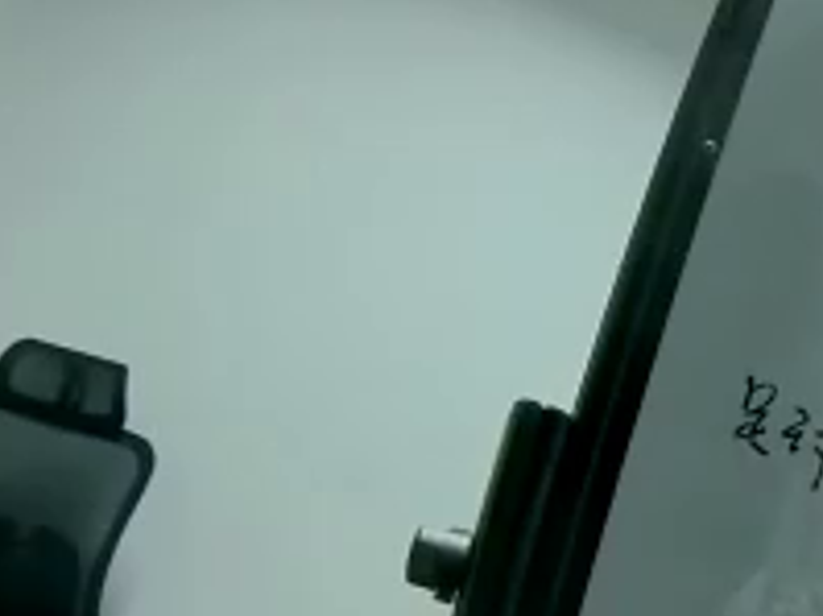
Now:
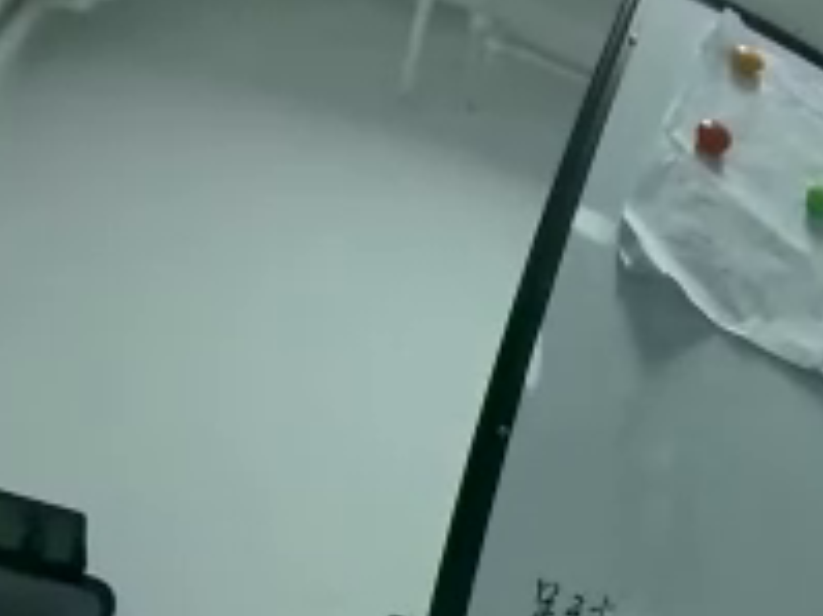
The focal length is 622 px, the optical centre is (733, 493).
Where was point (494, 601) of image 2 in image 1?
[676, 397]
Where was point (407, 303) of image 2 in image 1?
[485, 160]
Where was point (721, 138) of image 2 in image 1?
out of view
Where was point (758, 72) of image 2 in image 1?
out of view
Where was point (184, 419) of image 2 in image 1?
[240, 270]
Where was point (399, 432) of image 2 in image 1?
[468, 295]
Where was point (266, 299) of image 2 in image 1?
[334, 147]
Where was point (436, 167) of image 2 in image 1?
[524, 19]
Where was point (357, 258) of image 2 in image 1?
[434, 109]
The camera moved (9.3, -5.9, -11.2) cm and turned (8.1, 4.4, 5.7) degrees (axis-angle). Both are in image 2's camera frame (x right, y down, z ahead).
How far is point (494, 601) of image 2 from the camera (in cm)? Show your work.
In image 1: (676, 397)
Lens distortion: too large to triangulate
Depth ≈ 32.6 cm
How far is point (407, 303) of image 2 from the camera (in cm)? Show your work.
In image 1: (485, 160)
Lens distortion: too large to triangulate
Depth ≈ 179.3 cm
